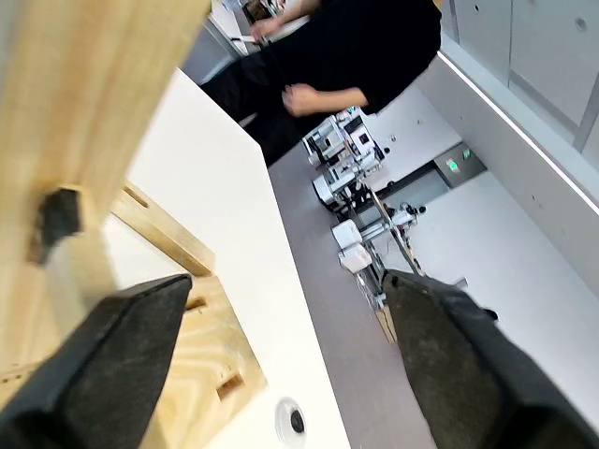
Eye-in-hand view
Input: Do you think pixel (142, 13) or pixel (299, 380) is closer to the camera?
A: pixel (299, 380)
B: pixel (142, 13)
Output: B
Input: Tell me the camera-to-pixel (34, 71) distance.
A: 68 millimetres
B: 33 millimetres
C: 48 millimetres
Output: A
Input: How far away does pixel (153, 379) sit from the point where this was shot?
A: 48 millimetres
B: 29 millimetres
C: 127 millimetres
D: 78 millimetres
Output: D
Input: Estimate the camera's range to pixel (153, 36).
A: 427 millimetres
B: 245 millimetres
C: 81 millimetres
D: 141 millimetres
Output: C
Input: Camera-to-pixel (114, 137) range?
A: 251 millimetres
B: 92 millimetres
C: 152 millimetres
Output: B
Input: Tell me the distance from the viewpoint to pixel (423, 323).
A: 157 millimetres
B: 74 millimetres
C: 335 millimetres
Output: B
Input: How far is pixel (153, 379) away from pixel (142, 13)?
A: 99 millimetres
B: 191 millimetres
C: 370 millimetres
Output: A
